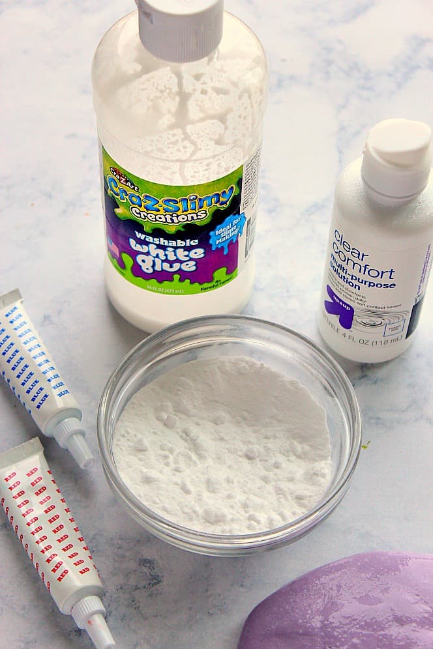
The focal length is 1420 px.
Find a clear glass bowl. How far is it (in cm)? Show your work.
Position in the image: (267, 352)
Endpoints: (101, 399), (359, 431)
Apparent span = sqrt((359 - 101)^2 + (431 - 399)^2) = 260 px
Real span: about 11.8 cm
Distance from the camera = focal length * real span / apparent span = 1420 * 11.8 / 260 = 64.4 cm
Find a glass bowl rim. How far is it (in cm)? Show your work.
Position in the image: (208, 537)
Endpoints: (96, 430), (353, 473)
Apparent span = sqrt((353 - 96)^2 + (473 - 430)^2) = 261 px
Real span: about 10.9 cm
Distance from the camera = focal length * real span / apparent span = 1420 * 10.9 / 261 = 59.3 cm
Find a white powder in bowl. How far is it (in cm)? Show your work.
Position in the image: (224, 446)
Endpoints: (115, 436), (330, 456)
Apparent span = sqrt((330 - 115)^2 + (456 - 436)^2) = 216 px
Real span: about 9.5 cm
Distance from the camera = focal length * real span / apparent span = 1420 * 9.5 / 216 = 62.5 cm
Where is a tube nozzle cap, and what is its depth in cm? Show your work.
Position in the image: (74, 441)
Endpoints: (62, 421), (89, 466)
Apparent span = sqrt((89 - 62)^2 + (466 - 421)^2) = 52 px
Real span: about 2.4 cm
Distance from the camera = focal length * real span / apparent span = 1420 * 2.4 / 52 = 65.5 cm
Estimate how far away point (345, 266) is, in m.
0.631
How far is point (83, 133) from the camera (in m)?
0.751
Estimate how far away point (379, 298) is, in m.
0.634
